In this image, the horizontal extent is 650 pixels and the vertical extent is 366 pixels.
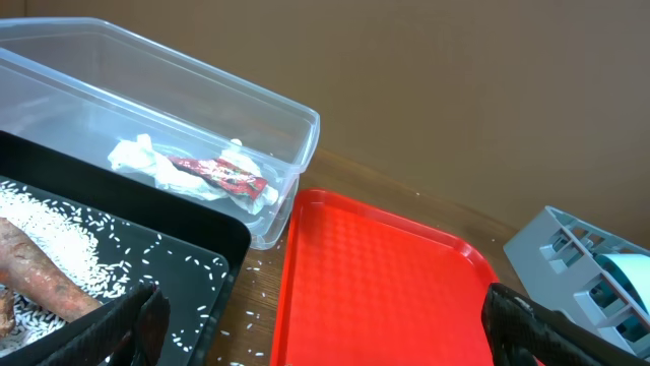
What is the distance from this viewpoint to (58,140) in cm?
33.6

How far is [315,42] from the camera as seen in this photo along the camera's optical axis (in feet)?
1.76

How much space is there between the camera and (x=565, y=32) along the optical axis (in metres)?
0.51

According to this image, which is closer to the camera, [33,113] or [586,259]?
[33,113]

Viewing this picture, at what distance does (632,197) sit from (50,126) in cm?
92.3

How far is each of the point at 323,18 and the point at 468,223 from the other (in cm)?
43.6

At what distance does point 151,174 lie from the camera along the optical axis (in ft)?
1.13

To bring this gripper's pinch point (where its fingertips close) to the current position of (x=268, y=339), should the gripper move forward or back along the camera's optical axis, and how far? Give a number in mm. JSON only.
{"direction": "forward", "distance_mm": 171}

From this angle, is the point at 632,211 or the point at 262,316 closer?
the point at 262,316

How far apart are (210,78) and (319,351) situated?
0.36 meters

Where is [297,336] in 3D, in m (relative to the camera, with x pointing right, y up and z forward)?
(-0.024, -0.127, 0.277)

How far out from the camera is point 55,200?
291mm

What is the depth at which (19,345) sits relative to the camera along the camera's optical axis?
7.72 inches

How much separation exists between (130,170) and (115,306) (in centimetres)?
30.9

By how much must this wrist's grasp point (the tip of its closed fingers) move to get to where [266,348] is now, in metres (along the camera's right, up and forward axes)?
(-0.045, -0.095, 0.164)

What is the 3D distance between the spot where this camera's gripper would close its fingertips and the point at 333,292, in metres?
0.25

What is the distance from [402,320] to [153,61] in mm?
443

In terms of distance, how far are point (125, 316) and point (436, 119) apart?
0.58m

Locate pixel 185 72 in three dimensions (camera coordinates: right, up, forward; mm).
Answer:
(-187, 151, 439)

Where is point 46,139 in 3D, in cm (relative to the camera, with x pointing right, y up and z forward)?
(-28.9, 4.7, 33.8)

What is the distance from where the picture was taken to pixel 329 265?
1.193 feet

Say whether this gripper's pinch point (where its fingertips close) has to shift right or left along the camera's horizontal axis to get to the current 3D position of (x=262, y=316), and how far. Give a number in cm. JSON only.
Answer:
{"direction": "left", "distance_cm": 5.3}

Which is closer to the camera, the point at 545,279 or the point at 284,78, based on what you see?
the point at 545,279

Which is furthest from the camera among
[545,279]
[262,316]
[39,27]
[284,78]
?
[284,78]

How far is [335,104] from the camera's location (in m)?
0.58

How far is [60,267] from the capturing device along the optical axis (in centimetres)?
24.3

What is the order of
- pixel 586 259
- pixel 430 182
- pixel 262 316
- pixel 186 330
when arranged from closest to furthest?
pixel 186 330 → pixel 262 316 → pixel 586 259 → pixel 430 182
